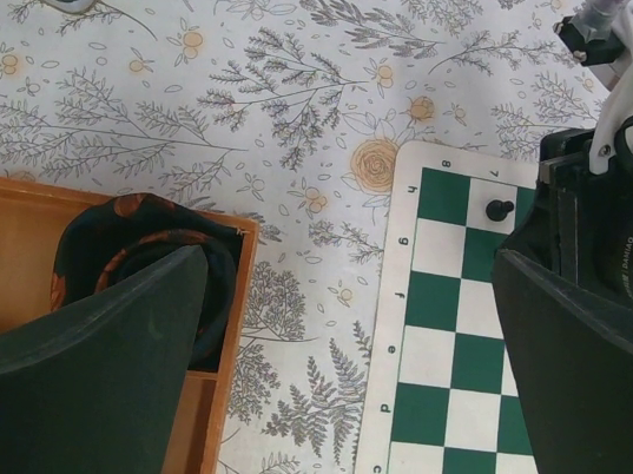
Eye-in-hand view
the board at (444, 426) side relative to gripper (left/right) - right
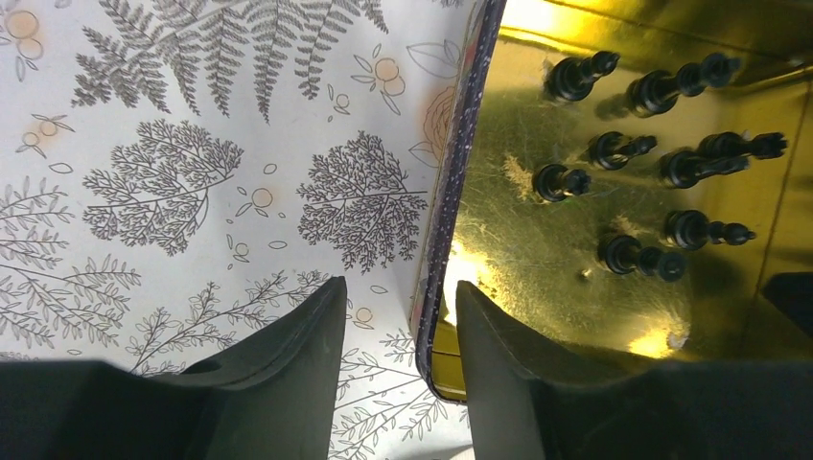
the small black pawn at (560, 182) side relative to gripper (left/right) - right
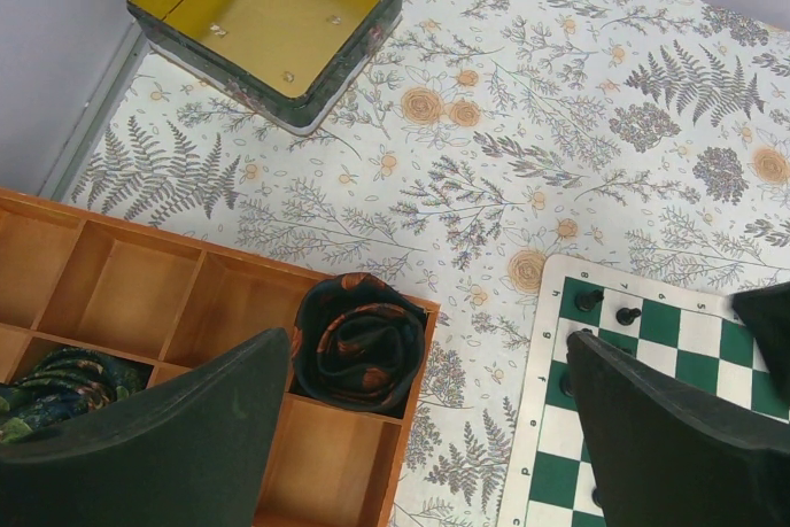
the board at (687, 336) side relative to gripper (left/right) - right
